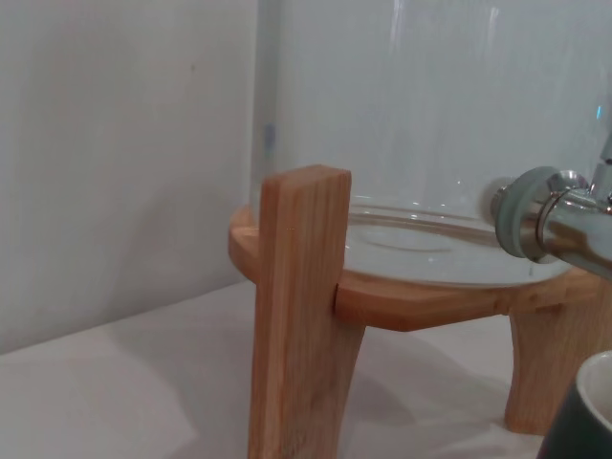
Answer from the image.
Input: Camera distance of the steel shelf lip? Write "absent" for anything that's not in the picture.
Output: absent
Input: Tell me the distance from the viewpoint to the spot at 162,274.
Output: 41.6 cm.
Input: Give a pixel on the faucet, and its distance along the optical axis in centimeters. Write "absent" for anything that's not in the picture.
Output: 555,225, 19.0 cm
